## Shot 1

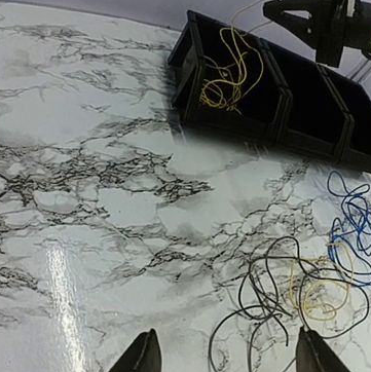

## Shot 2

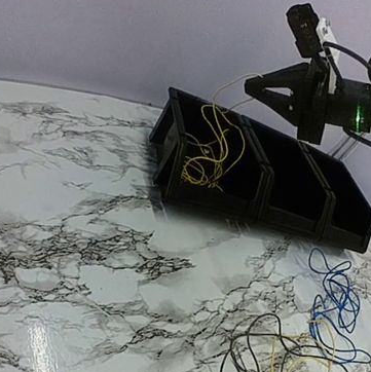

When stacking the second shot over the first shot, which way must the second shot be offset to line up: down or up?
up
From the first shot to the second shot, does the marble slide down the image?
yes
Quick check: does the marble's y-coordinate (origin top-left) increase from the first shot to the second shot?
yes
